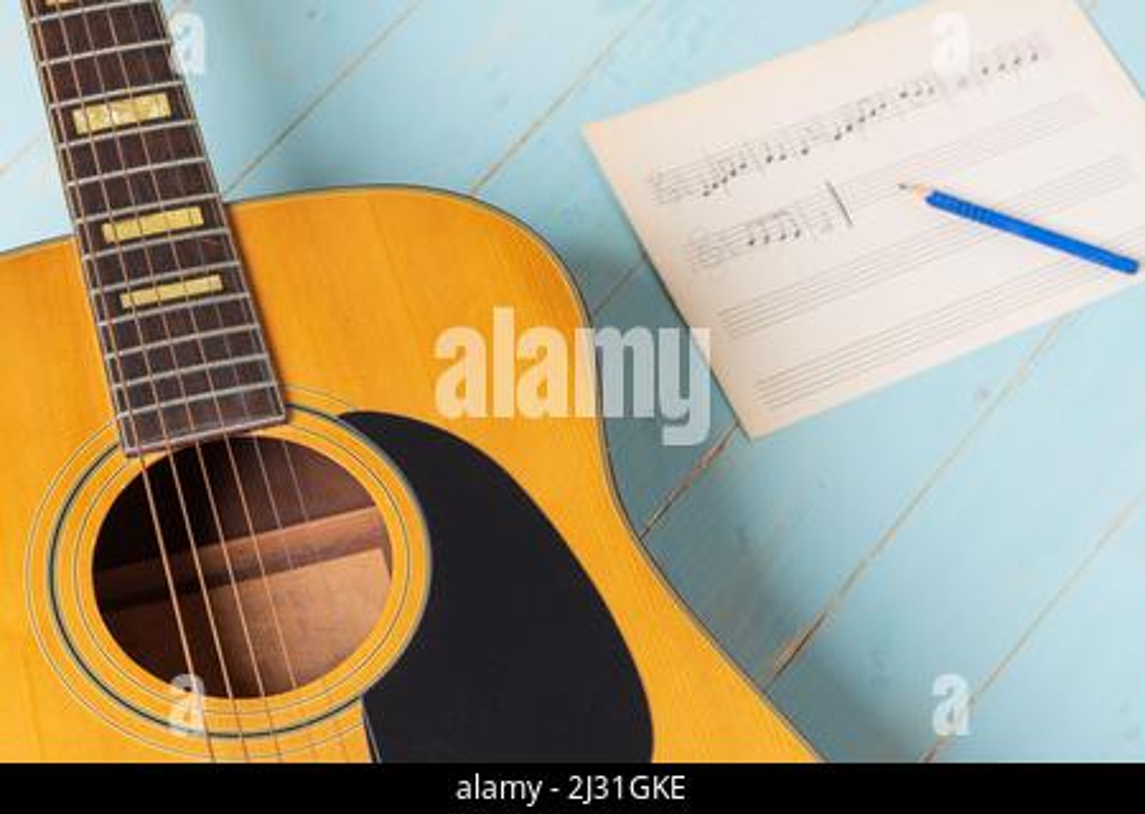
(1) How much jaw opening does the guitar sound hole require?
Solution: 4.0 inches
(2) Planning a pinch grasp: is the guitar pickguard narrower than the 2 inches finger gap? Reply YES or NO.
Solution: NO
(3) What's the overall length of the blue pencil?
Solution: 3.9 inches
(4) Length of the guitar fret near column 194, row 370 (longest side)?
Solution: 2.1 inches
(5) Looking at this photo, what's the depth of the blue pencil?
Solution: 31.5 inches
